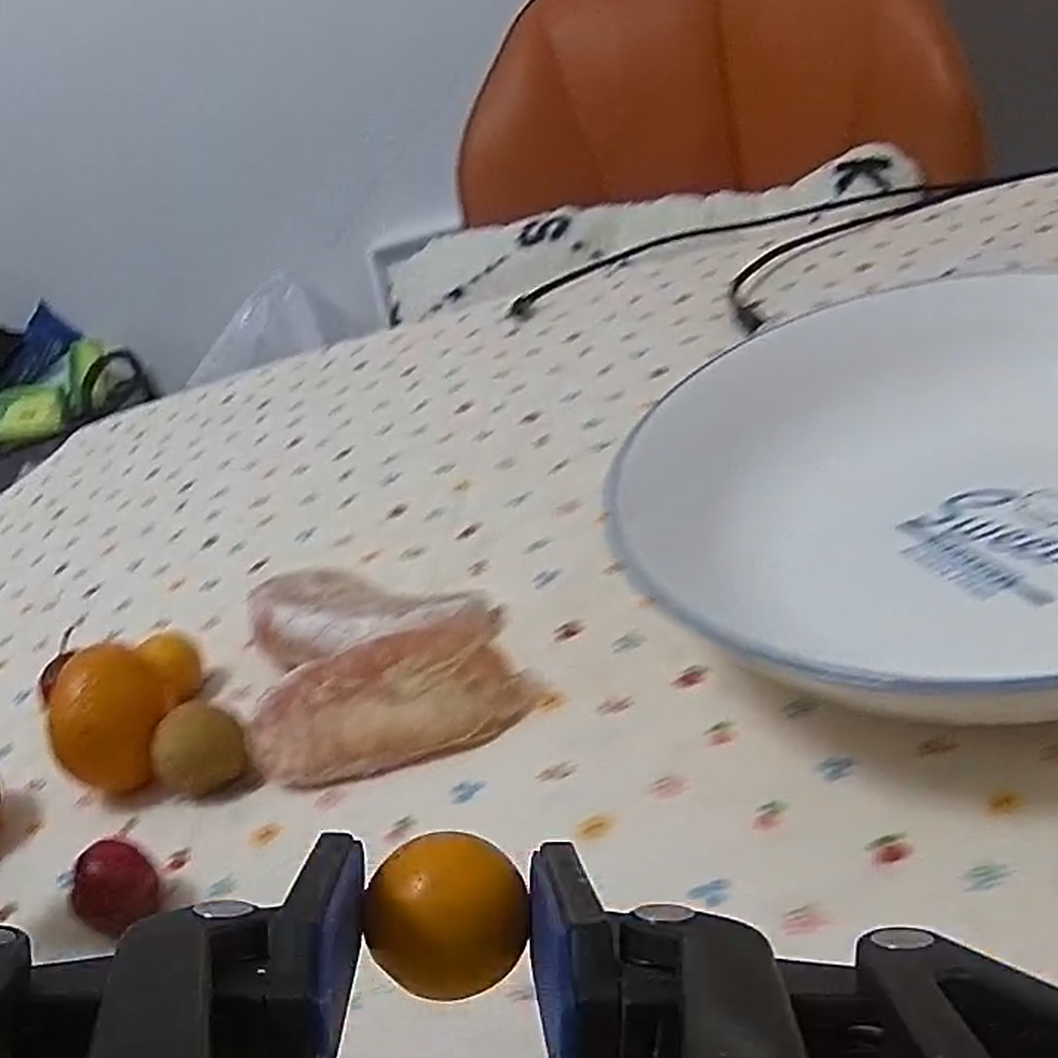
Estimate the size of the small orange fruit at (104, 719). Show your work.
True size ≈ 4.1 cm
Endpoints: (87, 785), (123, 647)
Apparent size = √((123 − 87)² + (785 − 647)²) = 143 px
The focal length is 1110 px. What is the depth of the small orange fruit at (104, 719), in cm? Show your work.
Distance from the camera = focal length × true size ÷ apparent size = 1110 × 4.1 ÷ 143 = 31.8 cm
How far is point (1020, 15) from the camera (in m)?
1.383
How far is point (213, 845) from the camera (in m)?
0.280
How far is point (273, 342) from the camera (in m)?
1.691
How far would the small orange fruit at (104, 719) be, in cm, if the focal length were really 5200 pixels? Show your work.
Distance from the camera = focal length × true size ÷ apparent size = 5200 × 4.1 ÷ 143 = 149.1 cm
